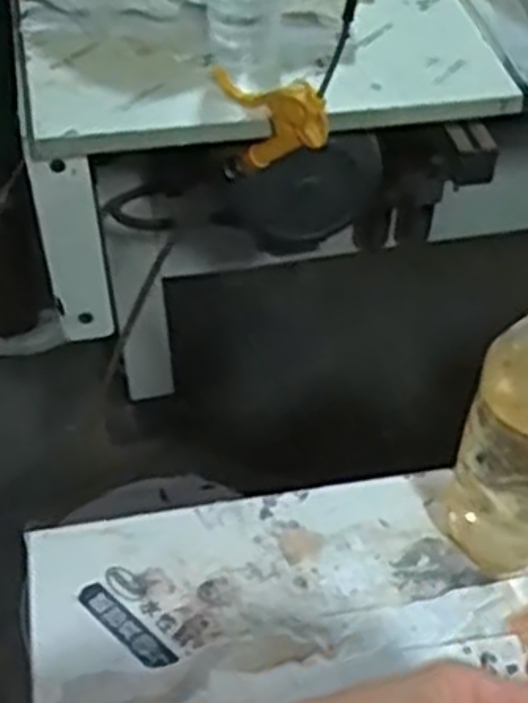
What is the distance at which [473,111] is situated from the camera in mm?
931

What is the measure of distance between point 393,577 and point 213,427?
119.3 centimetres

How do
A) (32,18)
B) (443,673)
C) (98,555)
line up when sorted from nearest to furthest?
(443,673)
(98,555)
(32,18)

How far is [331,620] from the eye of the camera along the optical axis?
552 mm

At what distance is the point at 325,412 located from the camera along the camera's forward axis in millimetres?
1775

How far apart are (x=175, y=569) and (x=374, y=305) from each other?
1186 mm

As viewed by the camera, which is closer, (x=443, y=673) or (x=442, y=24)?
(x=443, y=673)

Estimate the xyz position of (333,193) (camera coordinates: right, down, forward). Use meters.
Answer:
(0.072, -0.163, 1.049)

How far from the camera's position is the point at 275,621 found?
0.550 metres

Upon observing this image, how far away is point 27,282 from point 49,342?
0.411 feet

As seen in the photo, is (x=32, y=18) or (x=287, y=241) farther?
(x=287, y=241)

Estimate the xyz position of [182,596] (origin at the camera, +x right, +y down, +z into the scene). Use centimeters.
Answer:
(-4.4, 13.4, 56.2)

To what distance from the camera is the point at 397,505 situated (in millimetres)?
604

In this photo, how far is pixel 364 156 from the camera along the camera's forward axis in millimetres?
1010

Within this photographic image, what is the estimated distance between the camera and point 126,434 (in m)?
1.711

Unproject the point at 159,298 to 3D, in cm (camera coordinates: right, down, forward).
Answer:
(-15.7, -8.0, 158.0)

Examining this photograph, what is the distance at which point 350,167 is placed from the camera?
102.0 centimetres

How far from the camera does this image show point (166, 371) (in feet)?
5.547

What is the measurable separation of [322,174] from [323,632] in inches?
22.85

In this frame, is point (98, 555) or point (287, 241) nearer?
point (98, 555)

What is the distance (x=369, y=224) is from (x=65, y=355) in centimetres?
66.0

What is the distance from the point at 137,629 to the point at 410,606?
0.486 ft

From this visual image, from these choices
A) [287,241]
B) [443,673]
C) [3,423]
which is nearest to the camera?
[443,673]
